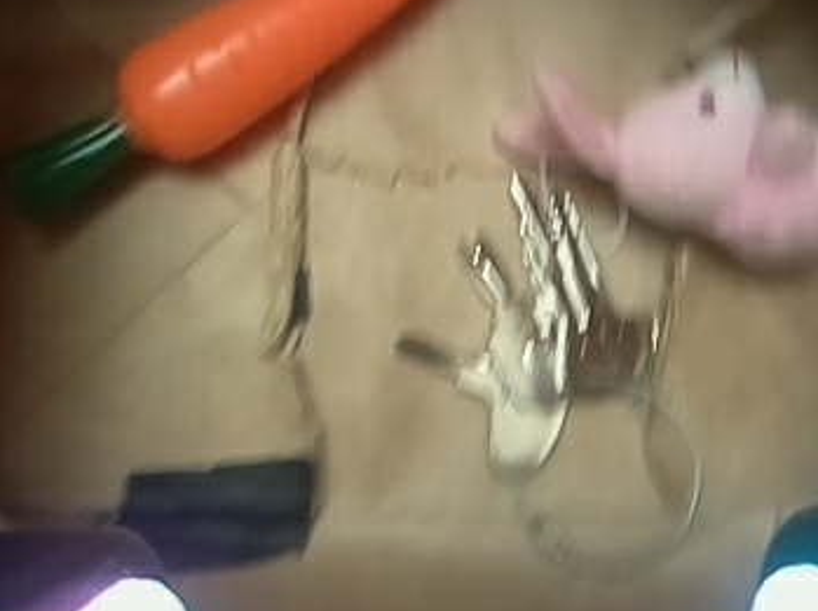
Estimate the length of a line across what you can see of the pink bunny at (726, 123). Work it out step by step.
True span ≈ 4.2 cm
Endpoints: (682, 228), (752, 64)
Span in pixels = √((752 - 682)² + (228 - 64)²) = 178 px
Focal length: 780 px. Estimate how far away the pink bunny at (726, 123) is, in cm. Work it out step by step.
Depth = focal length · true span / span in pixels = 780 · 4.2 / 178 = 18.4 cm
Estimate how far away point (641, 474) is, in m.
0.21
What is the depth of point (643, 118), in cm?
18.5
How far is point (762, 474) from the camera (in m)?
0.21
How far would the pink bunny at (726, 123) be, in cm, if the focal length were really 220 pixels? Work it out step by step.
Depth = focal length · true span / span in pixels = 220 · 4.2 / 178 = 5.2 cm
